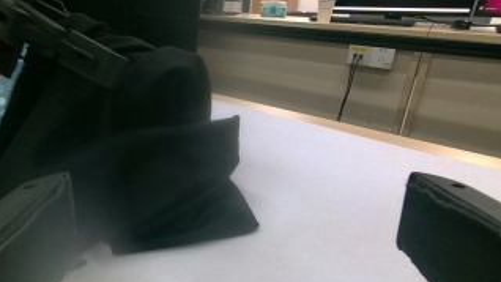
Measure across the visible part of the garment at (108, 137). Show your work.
Actual size ≈ 18.1 cm
Endpoints: (9, 111), (233, 170)
Size in pixels = √((233 − 9)² + (170 − 111)²) = 232 px
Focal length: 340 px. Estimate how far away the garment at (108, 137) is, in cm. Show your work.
Distance from the camera = focal length × actual size / size in pixels = 340 × 18.1 / 232 = 26.5 cm
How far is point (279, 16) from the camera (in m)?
1.773
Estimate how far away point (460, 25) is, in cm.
137.9
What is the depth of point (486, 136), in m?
1.259
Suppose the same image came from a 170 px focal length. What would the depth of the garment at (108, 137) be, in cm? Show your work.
Distance from the camera = focal length × actual size / size in pixels = 170 × 18.1 / 232 = 13.3 cm
